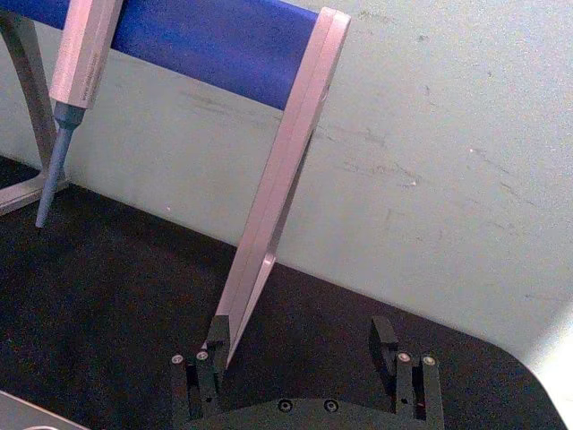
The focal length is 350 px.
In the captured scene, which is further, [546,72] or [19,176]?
[19,176]

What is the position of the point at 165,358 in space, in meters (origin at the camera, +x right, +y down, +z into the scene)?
(-0.097, 0.117, 0.285)

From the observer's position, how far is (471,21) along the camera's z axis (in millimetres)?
311

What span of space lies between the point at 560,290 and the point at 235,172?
39.7 cm

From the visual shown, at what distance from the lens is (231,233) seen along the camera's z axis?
0.45m

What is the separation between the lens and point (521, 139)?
1.124 feet

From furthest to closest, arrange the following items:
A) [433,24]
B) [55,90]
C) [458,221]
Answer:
[458,221] → [433,24] → [55,90]

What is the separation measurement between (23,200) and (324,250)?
343mm

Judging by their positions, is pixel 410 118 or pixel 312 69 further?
pixel 410 118

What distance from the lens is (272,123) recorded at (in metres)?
0.38

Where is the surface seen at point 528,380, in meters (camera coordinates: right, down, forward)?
(0.277, 0.187, 0.396)

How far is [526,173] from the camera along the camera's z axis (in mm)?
354

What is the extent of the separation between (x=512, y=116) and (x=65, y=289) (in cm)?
44.6

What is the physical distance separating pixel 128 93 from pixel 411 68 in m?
0.30

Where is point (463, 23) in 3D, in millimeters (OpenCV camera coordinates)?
(160, -172, 313)

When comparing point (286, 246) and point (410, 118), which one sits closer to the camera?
point (410, 118)

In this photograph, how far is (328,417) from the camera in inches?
3.89

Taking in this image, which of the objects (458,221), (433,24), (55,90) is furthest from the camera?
(458,221)

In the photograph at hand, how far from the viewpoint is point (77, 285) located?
320mm

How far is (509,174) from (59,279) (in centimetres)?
44.9

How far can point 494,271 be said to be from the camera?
40.2 centimetres

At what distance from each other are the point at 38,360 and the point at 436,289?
0.40 meters

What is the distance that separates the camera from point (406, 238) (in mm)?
405
